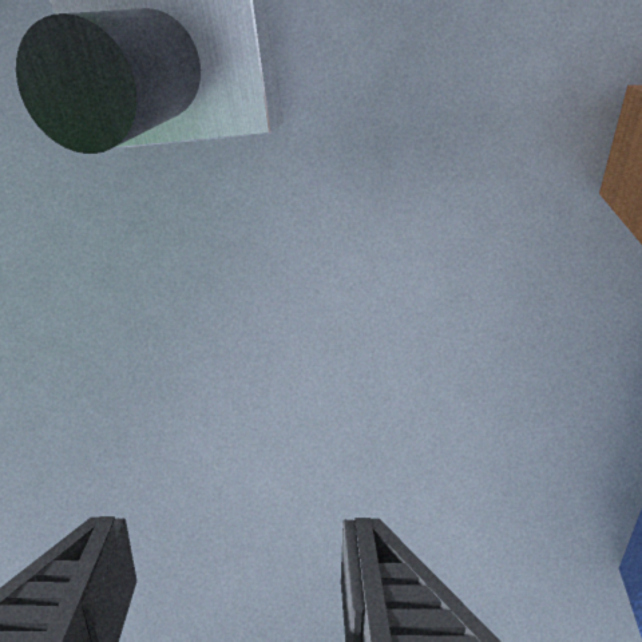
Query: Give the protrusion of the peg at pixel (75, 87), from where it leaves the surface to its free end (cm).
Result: 3.9
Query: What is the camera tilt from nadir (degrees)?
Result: 31
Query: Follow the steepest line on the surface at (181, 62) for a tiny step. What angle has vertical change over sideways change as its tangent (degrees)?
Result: 90
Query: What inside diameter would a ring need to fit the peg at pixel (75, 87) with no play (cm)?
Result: 2.7
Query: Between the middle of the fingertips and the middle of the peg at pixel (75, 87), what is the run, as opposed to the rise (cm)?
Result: 7.7
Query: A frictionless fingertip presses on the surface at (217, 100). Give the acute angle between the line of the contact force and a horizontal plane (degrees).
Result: 90
